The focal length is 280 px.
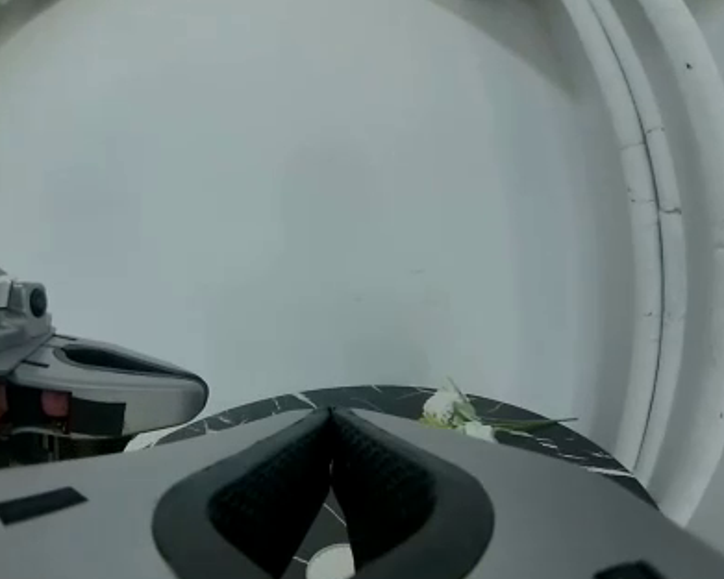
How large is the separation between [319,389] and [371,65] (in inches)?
35.88

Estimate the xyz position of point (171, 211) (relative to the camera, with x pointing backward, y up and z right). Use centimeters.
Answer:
(-65.4, 21.4, -52.5)

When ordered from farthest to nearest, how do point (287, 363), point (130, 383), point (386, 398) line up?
1. point (287, 363)
2. point (386, 398)
3. point (130, 383)

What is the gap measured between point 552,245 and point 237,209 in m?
0.873

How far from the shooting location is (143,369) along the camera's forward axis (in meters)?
0.148

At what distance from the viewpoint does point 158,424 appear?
120mm

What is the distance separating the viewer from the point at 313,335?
701 mm

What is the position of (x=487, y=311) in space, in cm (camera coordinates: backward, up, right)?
(-72.0, -6.0, 33.6)

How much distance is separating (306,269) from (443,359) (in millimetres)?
427

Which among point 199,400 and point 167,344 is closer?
point 199,400

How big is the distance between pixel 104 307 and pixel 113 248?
185 mm

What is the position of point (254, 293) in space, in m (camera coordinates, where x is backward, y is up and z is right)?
(-0.684, -0.011, -0.275)

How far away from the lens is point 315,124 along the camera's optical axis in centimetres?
66.6

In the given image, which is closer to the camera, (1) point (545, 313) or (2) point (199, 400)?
(2) point (199, 400)

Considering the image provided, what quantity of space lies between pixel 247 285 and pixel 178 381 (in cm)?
58.5

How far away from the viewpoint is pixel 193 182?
65.3 centimetres

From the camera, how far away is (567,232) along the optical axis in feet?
2.357

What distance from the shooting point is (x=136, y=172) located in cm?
63.3

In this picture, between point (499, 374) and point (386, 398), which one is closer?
point (386, 398)

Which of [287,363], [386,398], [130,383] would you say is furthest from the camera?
[287,363]

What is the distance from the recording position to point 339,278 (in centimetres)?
69.7

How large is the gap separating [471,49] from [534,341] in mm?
895

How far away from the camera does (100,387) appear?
3.89 inches
